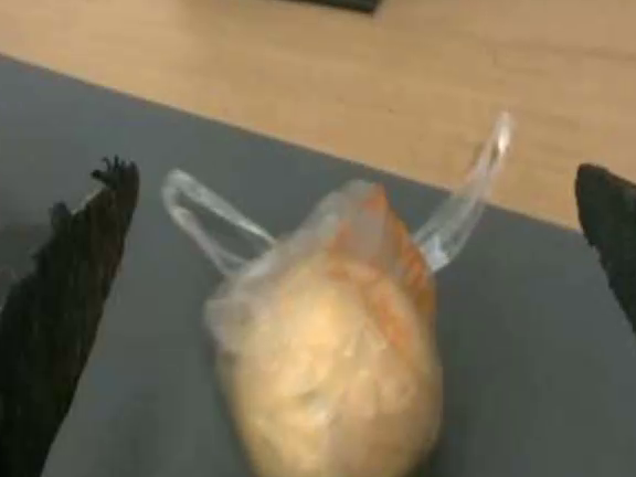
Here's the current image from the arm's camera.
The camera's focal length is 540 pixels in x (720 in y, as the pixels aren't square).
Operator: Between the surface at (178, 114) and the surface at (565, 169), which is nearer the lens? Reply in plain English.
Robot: The surface at (565, 169) sits closer.
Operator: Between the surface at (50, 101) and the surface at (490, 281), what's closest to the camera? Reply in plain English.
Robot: the surface at (490, 281)
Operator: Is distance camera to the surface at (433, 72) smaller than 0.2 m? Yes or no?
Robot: no
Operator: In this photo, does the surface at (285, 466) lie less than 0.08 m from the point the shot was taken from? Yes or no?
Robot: no
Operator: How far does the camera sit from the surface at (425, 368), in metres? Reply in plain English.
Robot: Somewhere near 0.190 m.
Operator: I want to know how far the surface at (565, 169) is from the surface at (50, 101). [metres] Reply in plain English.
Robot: Around 0.350 m, point to point.
